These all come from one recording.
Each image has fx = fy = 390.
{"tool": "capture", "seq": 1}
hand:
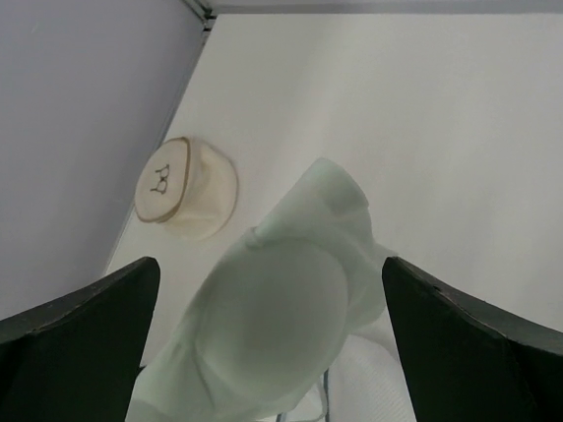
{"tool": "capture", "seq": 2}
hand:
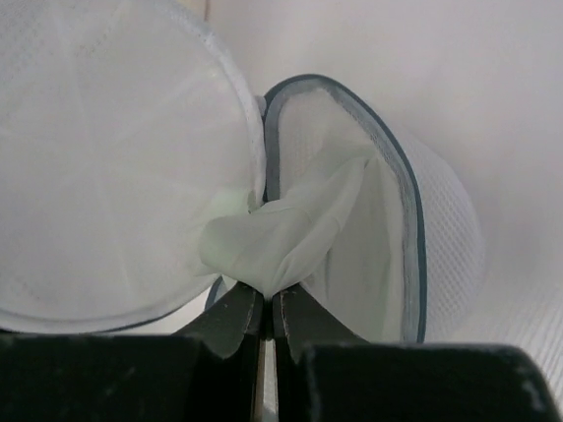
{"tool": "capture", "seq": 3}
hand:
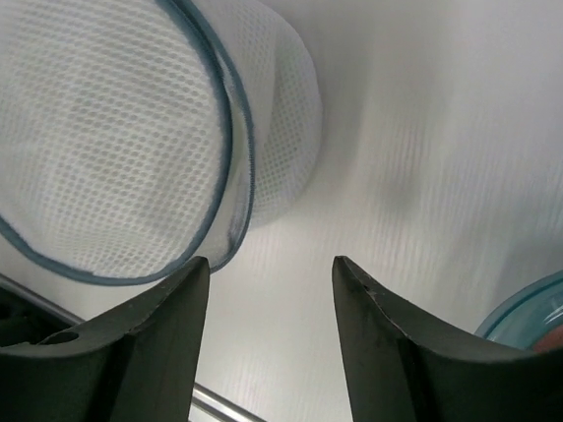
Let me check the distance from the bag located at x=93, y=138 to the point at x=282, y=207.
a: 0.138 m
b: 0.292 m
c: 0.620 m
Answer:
a
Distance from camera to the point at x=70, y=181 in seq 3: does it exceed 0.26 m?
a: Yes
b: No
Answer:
b
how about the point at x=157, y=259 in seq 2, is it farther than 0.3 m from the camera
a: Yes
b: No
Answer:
b
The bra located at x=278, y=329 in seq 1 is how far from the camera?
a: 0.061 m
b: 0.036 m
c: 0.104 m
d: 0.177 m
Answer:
d
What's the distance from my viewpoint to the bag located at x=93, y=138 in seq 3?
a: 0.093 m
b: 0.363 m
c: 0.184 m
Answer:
c
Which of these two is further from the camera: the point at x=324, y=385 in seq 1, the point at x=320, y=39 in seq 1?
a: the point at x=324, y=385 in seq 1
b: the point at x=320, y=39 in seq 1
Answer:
b
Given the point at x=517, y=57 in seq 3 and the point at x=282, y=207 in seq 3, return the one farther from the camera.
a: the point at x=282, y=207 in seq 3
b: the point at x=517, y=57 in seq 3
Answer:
a
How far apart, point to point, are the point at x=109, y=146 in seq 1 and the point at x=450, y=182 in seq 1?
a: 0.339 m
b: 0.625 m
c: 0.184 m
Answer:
b
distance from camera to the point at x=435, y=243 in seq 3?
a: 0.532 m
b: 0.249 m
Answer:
b
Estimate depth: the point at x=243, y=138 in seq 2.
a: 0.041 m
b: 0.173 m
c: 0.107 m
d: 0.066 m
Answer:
b
